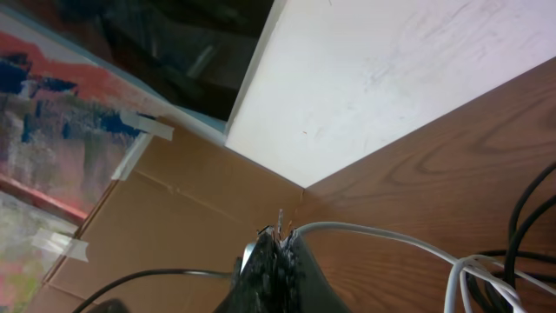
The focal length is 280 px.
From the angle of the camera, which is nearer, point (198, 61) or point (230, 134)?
point (198, 61)

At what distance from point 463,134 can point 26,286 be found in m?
1.10

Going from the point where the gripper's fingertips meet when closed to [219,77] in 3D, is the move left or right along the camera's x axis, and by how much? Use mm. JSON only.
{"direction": "left", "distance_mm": 164}

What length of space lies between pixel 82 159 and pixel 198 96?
42.6 cm

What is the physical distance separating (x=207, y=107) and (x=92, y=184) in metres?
0.45

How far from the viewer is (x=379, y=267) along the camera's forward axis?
479 millimetres

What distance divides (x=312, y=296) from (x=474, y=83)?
517 mm

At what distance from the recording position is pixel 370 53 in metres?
0.48

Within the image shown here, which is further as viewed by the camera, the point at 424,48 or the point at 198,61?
the point at 198,61

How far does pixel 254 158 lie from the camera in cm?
105.0

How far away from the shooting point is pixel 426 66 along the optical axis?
45.7 centimetres

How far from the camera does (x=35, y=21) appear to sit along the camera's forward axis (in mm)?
1005

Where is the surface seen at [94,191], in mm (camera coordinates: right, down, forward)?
(-570, 116, 882)

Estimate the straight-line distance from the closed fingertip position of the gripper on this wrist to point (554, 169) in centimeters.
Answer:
36.6

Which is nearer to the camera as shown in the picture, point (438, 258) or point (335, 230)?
point (438, 258)

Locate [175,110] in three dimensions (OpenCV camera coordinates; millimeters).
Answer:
(-369, -163, 1046)

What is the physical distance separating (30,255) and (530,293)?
42.32 inches

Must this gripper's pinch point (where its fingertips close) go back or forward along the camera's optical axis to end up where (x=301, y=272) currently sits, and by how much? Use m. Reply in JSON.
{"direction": "back", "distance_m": 0.025}

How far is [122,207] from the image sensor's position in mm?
887

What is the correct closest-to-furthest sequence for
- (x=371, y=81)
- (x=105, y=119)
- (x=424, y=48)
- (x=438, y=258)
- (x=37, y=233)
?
(x=438, y=258), (x=424, y=48), (x=371, y=81), (x=37, y=233), (x=105, y=119)

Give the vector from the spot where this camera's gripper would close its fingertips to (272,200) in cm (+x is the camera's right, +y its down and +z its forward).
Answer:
(-1.1, 13.3, 94.4)

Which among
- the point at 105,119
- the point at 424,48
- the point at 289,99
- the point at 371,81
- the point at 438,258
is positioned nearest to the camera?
the point at 438,258

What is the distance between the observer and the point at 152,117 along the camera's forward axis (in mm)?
1011

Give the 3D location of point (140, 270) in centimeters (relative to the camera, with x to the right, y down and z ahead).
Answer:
(-40.8, 35.1, 84.6)

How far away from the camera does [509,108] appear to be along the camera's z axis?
0.40 meters

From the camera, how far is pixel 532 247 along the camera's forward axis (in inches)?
11.19

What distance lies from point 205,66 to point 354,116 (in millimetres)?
456
